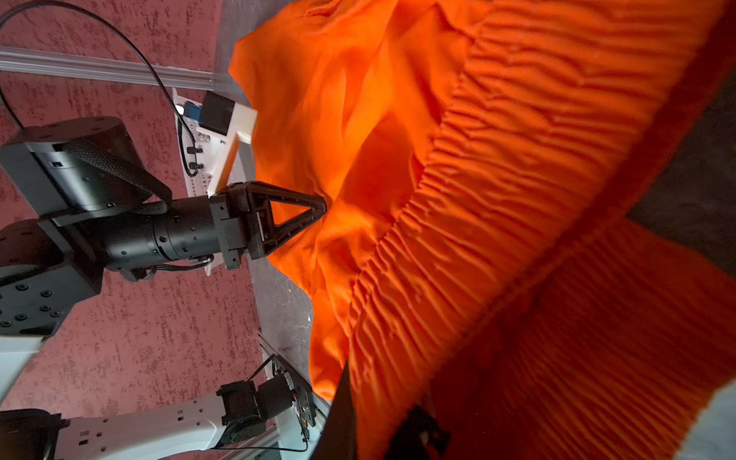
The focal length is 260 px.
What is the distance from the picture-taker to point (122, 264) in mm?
232

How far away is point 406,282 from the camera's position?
0.069 metres

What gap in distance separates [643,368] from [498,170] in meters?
0.081

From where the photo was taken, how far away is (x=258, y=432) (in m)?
0.431

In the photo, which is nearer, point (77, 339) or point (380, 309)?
point (380, 309)

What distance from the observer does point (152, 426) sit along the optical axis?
353 millimetres

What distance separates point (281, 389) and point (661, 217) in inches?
22.08

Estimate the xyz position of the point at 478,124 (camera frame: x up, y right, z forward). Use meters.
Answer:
(0.026, 0.032, 0.072)

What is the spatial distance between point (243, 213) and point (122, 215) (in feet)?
0.334

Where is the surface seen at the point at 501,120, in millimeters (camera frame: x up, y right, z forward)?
(26, 36, 68)

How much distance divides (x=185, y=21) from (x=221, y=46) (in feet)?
0.280

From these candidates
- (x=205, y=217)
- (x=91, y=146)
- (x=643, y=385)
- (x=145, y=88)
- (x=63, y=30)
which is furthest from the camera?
(x=145, y=88)

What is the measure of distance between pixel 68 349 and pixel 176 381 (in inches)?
9.12

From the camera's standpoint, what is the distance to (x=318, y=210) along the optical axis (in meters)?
0.271

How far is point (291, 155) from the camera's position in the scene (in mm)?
316

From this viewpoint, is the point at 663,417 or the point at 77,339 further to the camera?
the point at 77,339

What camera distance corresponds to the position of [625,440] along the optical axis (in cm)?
8.0

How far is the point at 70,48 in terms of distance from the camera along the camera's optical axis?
0.591 m

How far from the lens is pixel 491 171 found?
66 mm

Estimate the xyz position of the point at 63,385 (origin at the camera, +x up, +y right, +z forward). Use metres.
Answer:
(-0.332, -0.662, 0.568)

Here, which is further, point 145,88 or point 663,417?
point 145,88

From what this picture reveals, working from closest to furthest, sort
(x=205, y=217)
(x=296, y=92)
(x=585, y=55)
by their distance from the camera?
(x=585, y=55) → (x=205, y=217) → (x=296, y=92)

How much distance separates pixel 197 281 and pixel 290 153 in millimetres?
601
